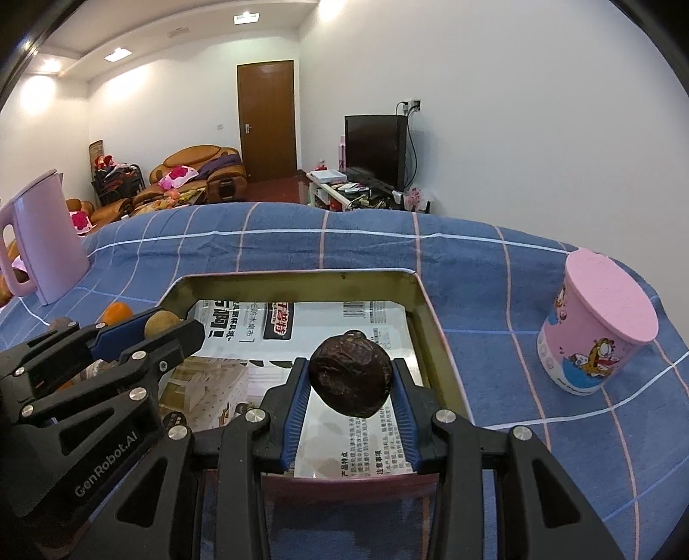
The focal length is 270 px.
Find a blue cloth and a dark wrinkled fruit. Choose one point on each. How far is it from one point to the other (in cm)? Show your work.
Blue cloth: pixel (491, 282), depth: about 22.0 cm
Dark wrinkled fruit: pixel (350, 370), depth: about 10.1 cm
Offset across the image: about 13.9 cm
Depth offset = 22.0 - 10.1 = 11.9 cm
Total distance = sqrt(offset across the image^2 + depth offset^2) = sqrt(13.9^2 + 11.9^2) = 18.3 cm
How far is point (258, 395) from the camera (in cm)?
16.2
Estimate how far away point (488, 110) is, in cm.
79.8
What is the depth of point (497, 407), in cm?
15.1
